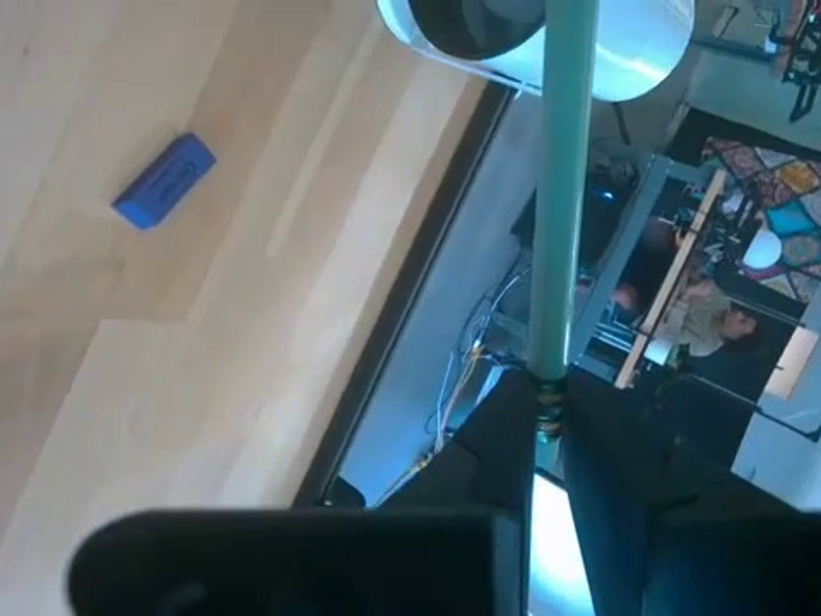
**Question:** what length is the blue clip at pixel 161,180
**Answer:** My estimate is 51 mm.

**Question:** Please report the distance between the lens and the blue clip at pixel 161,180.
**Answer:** I'd say 256 mm.

